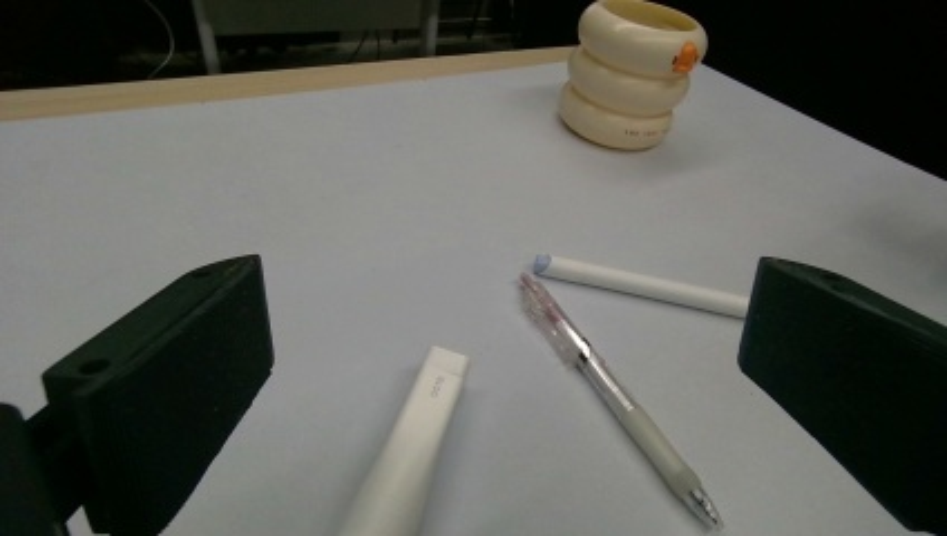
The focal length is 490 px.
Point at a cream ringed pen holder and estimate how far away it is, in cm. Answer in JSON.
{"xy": [639, 50], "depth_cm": 35.9}
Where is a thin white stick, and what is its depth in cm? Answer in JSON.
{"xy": [702, 298], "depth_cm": 28.0}
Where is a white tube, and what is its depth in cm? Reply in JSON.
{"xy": [385, 512], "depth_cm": 15.7}
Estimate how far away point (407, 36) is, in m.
2.126
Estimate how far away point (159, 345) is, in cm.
6.2
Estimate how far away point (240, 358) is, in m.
0.079
